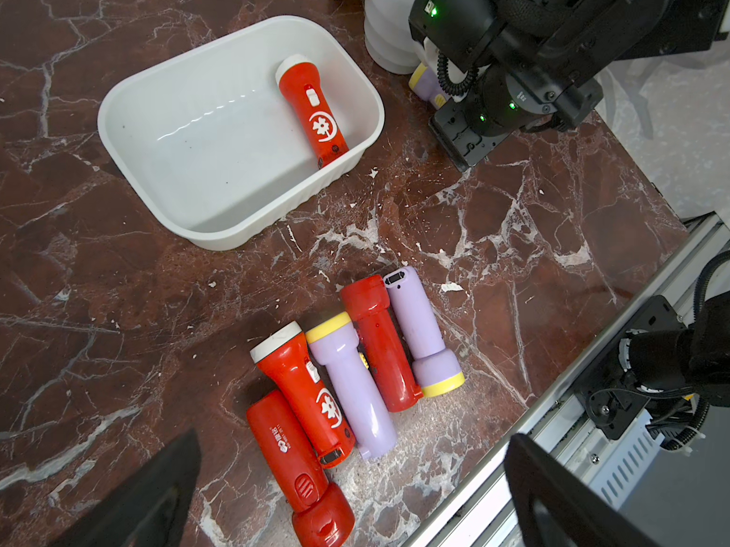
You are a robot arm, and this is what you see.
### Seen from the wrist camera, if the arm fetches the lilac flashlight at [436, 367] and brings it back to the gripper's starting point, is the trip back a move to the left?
yes

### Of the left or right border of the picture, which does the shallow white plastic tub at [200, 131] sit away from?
right

